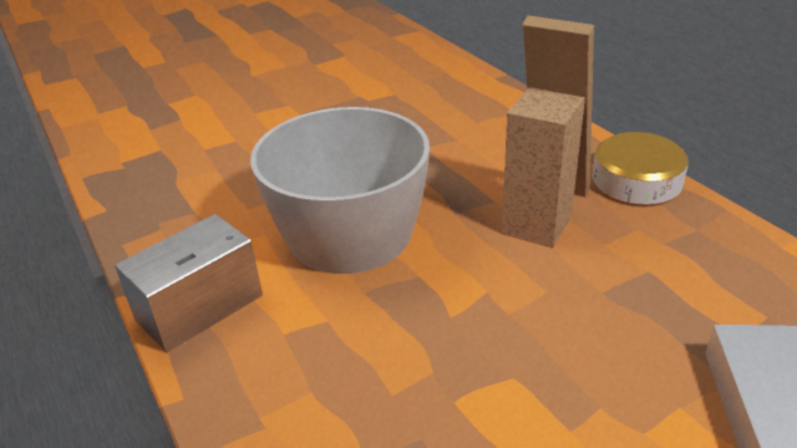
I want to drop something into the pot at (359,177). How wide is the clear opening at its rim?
14 cm
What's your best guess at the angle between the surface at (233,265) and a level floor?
90 degrees
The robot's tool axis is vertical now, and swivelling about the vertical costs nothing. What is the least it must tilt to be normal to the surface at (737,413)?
90 degrees
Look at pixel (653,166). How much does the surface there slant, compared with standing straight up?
90 degrees
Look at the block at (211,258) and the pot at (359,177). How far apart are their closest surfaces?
3 cm
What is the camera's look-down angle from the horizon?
37 degrees
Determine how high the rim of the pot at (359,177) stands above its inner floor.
9 cm
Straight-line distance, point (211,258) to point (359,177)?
19 cm
